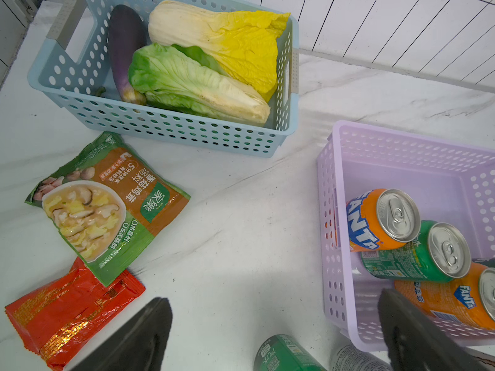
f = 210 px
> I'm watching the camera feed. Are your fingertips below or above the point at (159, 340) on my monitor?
above
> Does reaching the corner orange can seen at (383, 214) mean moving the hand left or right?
right
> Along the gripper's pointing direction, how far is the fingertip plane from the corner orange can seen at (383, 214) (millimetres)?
around 120 millimetres
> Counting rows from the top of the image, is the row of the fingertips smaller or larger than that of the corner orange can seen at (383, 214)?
larger
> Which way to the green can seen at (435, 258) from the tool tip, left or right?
right
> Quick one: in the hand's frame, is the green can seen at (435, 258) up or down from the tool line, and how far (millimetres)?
down: 72 millimetres
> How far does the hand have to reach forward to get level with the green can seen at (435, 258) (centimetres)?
around 9.9 centimetres
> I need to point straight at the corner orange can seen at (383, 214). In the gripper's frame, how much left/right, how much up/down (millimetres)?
right: 126 millimetres and down: 35 millimetres
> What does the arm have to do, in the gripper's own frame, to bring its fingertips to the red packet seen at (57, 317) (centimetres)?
left: 20.4 centimetres, down: 11.3 centimetres and forward: 6.7 centimetres
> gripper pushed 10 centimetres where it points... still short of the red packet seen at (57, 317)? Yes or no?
no
